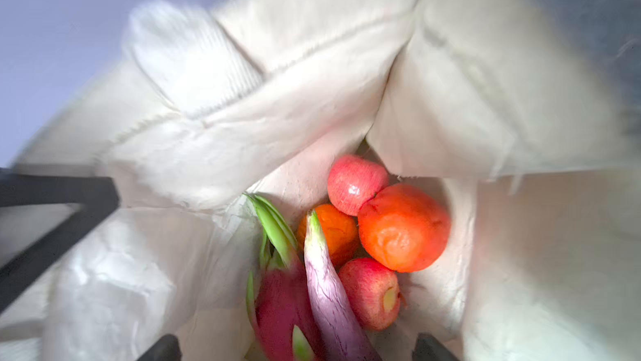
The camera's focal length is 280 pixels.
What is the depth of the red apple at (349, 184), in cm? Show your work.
Physical size ~ 5.5 cm
Edge pixels: (331, 202), (373, 161)
Size in the image = sqrt((373 - 331)**2 + (202 - 161)**2) = 59 px
Depth = focal length * physical size / size in the image = 280 * 5.5 / 59 = 26.1 cm
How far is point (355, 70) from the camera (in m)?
0.11
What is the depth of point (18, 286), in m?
0.12
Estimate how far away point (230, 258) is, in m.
0.28
